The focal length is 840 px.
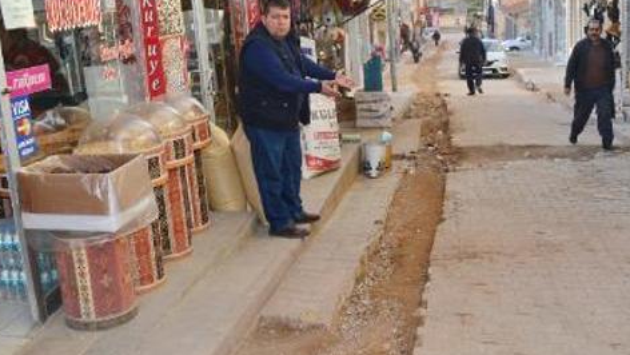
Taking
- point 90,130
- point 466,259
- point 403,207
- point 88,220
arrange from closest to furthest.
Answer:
point 88,220 < point 90,130 < point 466,259 < point 403,207

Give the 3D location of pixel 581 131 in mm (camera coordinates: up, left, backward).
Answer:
(628, -3641, -11286)

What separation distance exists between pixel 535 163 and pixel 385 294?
4938 millimetres

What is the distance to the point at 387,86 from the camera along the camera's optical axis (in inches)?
1113

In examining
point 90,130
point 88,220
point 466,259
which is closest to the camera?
point 88,220

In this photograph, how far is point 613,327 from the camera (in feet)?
15.0

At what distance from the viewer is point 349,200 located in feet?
27.3

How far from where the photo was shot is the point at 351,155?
9.24 metres

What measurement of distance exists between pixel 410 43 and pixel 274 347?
3906 cm

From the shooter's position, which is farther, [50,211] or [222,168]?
[222,168]

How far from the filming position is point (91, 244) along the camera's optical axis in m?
4.27

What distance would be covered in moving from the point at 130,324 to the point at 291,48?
8.31 feet

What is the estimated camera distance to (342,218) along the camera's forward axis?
24.7ft

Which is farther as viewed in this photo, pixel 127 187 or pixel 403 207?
pixel 403 207

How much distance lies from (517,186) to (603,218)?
166 centimetres

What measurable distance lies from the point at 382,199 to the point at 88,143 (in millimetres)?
3870

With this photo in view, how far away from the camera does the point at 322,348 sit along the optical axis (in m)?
4.77

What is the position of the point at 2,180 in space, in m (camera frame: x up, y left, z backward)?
(-0.02, 1.74, -4.84)

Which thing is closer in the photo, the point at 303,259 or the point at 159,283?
the point at 159,283

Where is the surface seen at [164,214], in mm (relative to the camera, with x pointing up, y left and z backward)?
(-226, 923, -5283)

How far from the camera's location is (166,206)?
17.3 feet

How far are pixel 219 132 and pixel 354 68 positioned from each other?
16.6 metres

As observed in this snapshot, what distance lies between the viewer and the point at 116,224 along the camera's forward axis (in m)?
4.26
